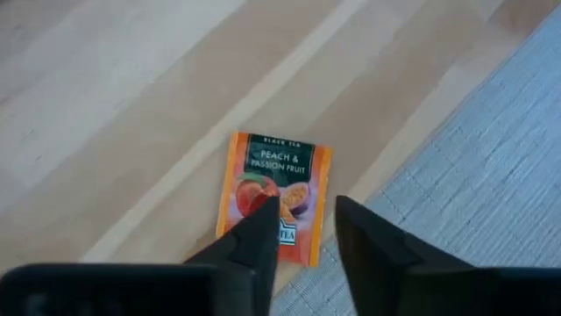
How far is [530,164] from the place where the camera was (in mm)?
212

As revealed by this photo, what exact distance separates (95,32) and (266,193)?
14.7cm

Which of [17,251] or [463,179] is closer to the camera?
[17,251]

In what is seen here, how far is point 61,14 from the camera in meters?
0.174

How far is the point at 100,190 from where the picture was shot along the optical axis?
16.4 centimetres

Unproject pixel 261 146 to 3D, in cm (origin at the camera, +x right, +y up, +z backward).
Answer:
(-1.4, 1.0, -18.3)

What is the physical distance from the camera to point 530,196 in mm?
208

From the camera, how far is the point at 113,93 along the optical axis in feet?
0.567

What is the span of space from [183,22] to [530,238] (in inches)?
11.28

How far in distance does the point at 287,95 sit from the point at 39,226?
6.46 inches

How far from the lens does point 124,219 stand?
0.537 ft

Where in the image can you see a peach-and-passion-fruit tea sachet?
(273, 191)

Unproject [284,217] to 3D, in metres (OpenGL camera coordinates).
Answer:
(0.000, -0.017, -0.086)

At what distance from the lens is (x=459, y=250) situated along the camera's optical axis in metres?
0.193

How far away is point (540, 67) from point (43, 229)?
14.43 inches

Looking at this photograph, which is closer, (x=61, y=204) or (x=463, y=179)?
(x=61, y=204)

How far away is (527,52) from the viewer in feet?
0.744

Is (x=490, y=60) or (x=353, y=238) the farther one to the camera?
(x=490, y=60)
